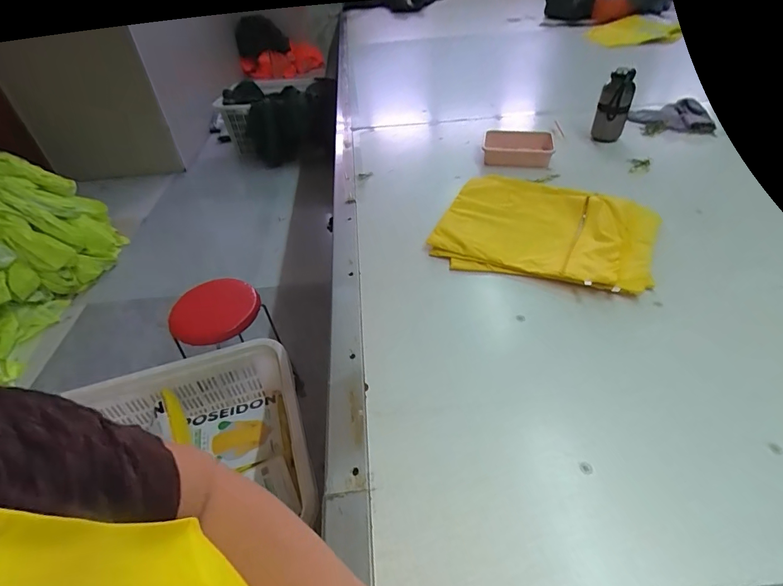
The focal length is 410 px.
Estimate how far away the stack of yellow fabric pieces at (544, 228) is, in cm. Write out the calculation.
Endpoints: (439, 219), (653, 250)
Physical size ≈ 42.8 cm
Size in pixels = √((653 - 439)² + (250 - 219)²) = 216 px
Distance from the camera = focal length · physical size / size in pixels = 410 · 42.8 / 216 = 81.2 cm
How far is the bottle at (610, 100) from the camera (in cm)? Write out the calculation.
Endpoints: (625, 67), (603, 142)
Physical size ≈ 20.7 cm
Size in pixels = √((625 - 603)² + (142 - 67)²) = 78 px
Distance from the camera = focal length · physical size / size in pixels = 410 · 20.7 / 78 = 108.8 cm
